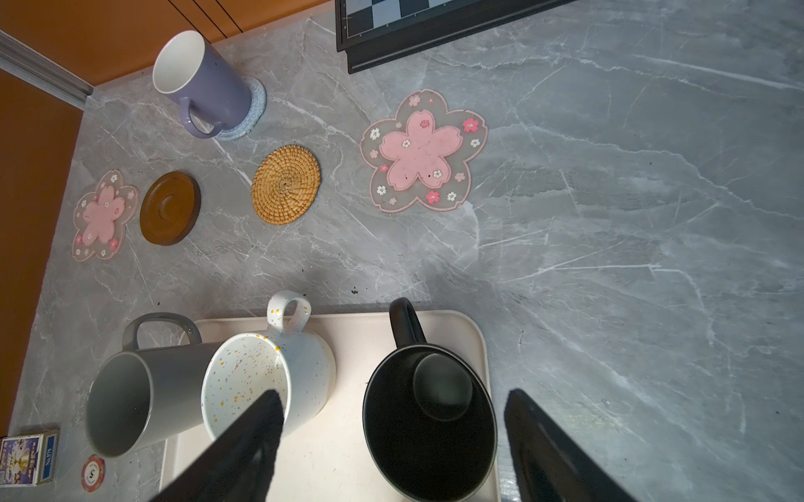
How far back from the lens is the white mug at pixel 265,378? I need it in cm.
~31 cm
How far back from the lens is the black mug at pixel 428,417? I need it in cm.
~27 cm
The black mug at pixel 428,417 is the target. How far do I shift sideways and vertically to align? I need it in cm.
Right by 4 cm / down by 17 cm
Left or right of the gripper: the white mug at pixel 265,378?
Left
